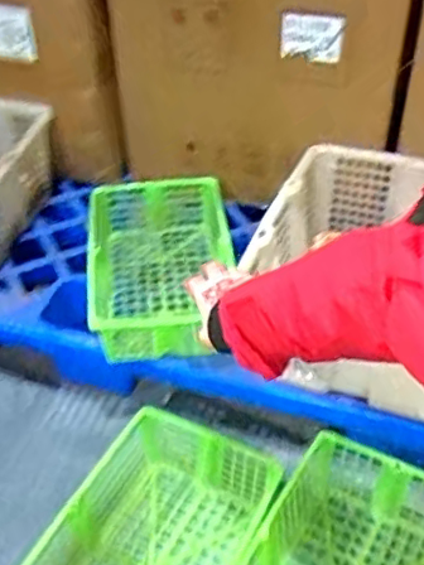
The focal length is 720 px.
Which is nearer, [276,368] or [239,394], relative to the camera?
[276,368]

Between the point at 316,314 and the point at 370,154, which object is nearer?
the point at 316,314

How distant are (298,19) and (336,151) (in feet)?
0.615

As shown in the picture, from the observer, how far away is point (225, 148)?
45.00 inches

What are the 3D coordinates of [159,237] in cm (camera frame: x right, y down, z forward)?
(-8.3, -6.9, 114.5)

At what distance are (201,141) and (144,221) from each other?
0.150m

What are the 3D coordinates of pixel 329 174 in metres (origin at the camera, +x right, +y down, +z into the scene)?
(0.170, -0.154, 1.062)

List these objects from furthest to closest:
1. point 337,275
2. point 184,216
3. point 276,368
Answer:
point 184,216
point 276,368
point 337,275

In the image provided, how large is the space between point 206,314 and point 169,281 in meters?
0.325

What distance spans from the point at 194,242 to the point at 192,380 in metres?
0.253

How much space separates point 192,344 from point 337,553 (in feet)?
1.066

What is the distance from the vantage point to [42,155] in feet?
3.686

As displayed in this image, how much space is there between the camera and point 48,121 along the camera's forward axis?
1098 millimetres

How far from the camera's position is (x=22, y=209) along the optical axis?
1.117 meters

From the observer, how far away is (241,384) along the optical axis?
0.948 metres

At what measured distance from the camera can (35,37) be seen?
1117 mm

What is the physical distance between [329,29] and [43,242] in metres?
0.522

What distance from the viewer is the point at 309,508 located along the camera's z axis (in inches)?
36.86

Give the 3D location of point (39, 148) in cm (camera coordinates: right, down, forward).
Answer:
(-26.3, -20.2, 110.9)

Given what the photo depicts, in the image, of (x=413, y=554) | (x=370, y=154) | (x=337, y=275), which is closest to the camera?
(x=337, y=275)

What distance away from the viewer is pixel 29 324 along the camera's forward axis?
3.315 feet

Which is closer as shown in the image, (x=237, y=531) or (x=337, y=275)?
(x=337, y=275)

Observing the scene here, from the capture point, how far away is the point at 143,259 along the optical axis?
3.673 ft
